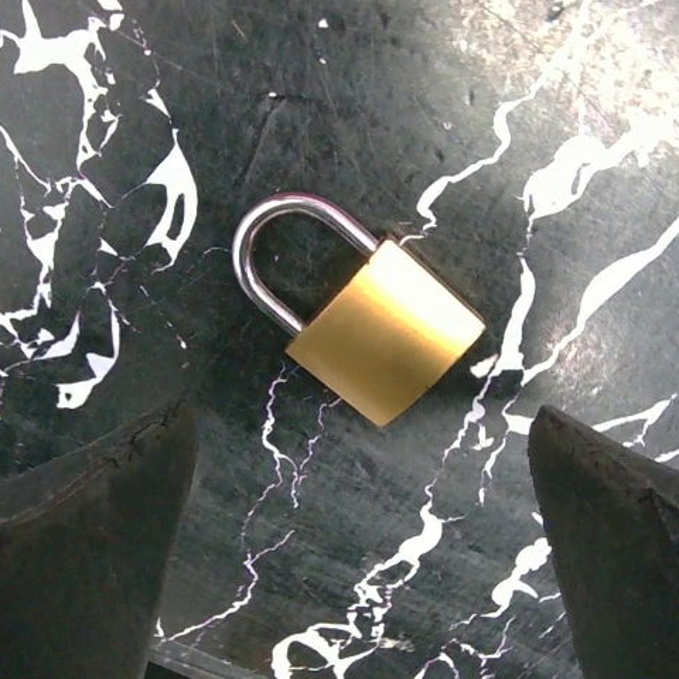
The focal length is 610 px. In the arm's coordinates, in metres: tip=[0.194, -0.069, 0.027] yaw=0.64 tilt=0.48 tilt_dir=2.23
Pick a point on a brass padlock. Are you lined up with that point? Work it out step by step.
Brass padlock: at (395, 328)
Where the gripper would land: (359, 418)
Gap right in the image: about 0.008 m
Gap up in the image: about 0.024 m
Image right, in the arm's axes = (cos(yaw), sin(yaw)) = (cos(0.64), sin(0.64)) = (0.802, 0.597)
Image up, in the arm's axes = (-sin(yaw), cos(yaw)) = (-0.597, 0.802)
Move = gap right * image right + gap up * image up = 0.008 * (0.802, 0.597) + 0.024 * (-0.597, 0.802) = (-0.008, 0.024) m
New position = tip + move = (0.194, -0.069) + (-0.008, 0.024) = (0.186, -0.045) m
Length of the move = sqrt((-0.008)^2 + 0.024^2) = 0.025 m
Lined up (within 0.02 m)? 0.025 >= 0.02, so no
